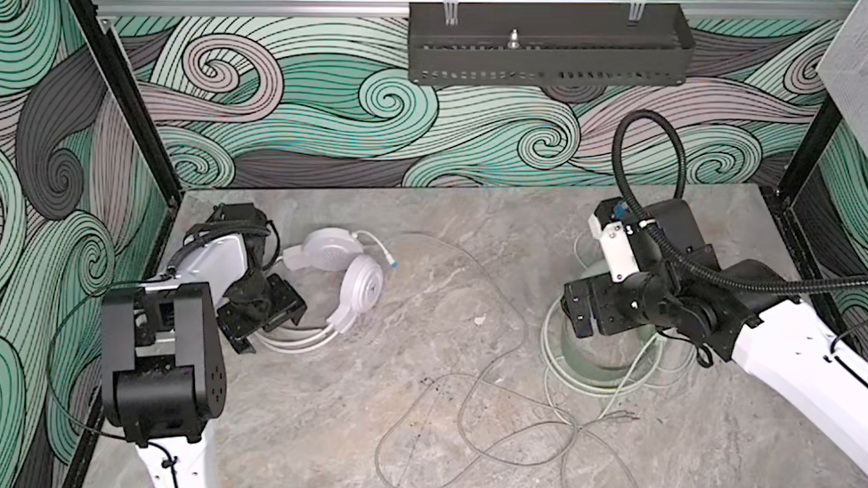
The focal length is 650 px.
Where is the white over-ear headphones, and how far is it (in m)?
(330, 249), 1.069 m
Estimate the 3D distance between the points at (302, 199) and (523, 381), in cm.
55.5
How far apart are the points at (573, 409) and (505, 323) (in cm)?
17.9
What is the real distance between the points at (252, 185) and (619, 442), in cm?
83.1
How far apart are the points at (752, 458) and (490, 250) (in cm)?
51.9
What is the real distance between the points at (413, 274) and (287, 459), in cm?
36.7
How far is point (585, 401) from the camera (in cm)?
96.1
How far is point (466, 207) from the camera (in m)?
1.227
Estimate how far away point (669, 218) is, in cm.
60.9
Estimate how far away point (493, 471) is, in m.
0.893
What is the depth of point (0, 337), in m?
0.814
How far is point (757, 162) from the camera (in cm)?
126.0
